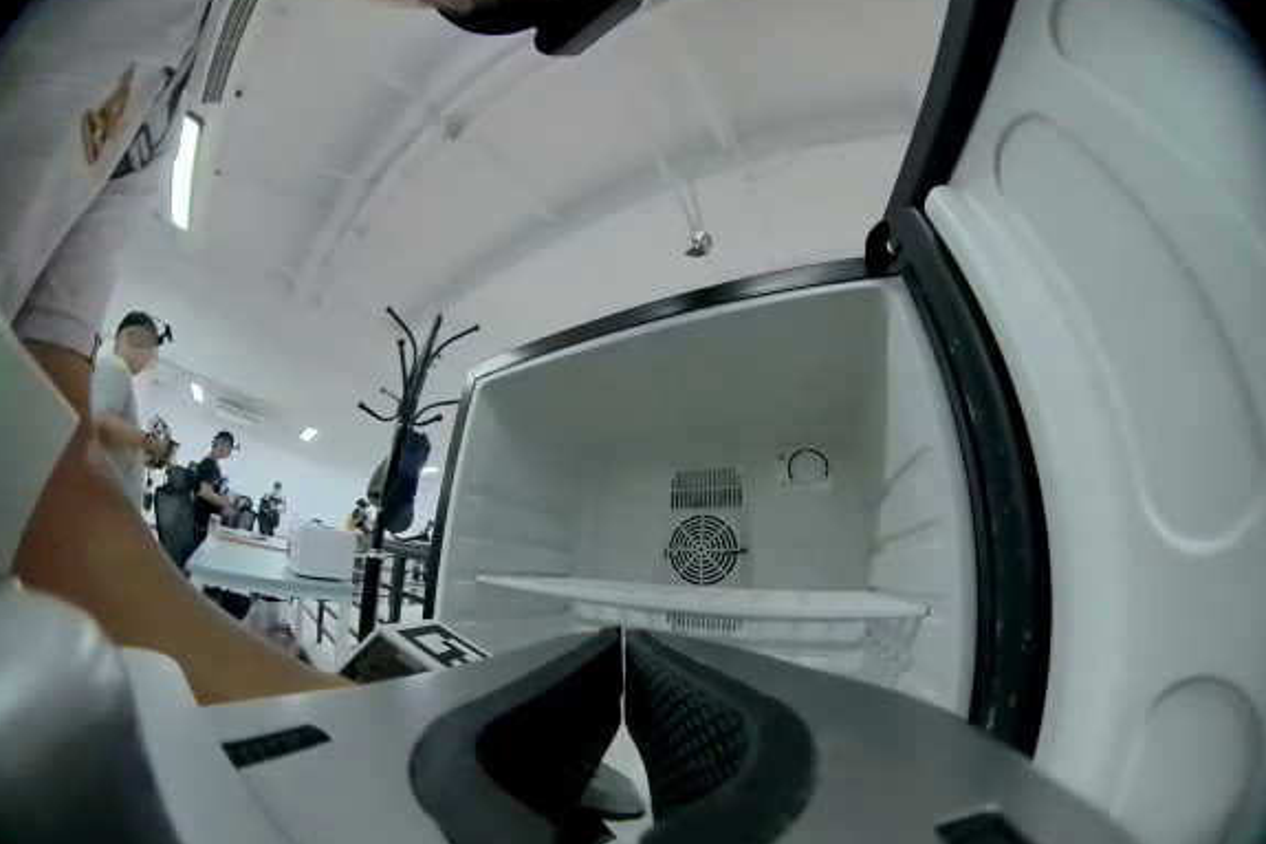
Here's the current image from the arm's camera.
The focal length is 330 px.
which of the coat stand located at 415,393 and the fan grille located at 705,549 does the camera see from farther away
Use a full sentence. For the coat stand located at 415,393 versus the fan grille located at 705,549, the deeper object is the coat stand.
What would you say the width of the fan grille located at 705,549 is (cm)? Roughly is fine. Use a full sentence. For the fan grille located at 705,549, the width is 9 centimetres.
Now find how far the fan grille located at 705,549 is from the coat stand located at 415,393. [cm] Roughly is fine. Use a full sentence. The distance separating the coat stand located at 415,393 and the fan grille located at 705,549 is roughly 107 centimetres.
